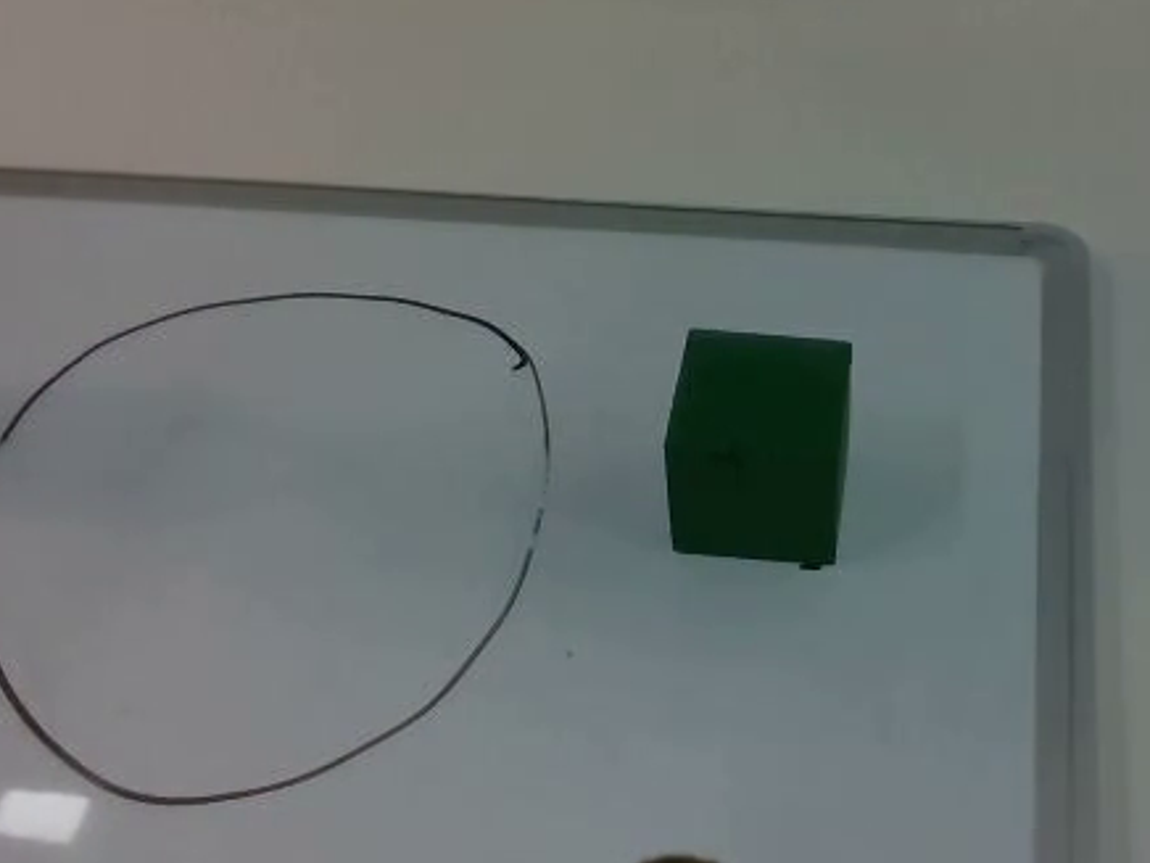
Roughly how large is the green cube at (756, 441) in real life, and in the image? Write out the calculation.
Physical size: about 6.8 cm
Edges: (747, 558), (766, 332)
Size in the image = sqrt((766 - 747)^2 + (558 - 332)^2) = 227 px
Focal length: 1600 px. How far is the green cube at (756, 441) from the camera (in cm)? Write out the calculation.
Depth = focal length * physical size / size in the image = 1600 * 6.8 / 227 = 47.9 cm
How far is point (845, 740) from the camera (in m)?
0.443
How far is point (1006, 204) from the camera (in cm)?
60.8
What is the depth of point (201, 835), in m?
0.426
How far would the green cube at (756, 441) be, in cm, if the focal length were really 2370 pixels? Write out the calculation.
Depth = focal length * physical size / size in the image = 2370 * 6.8 / 227 = 71.0 cm
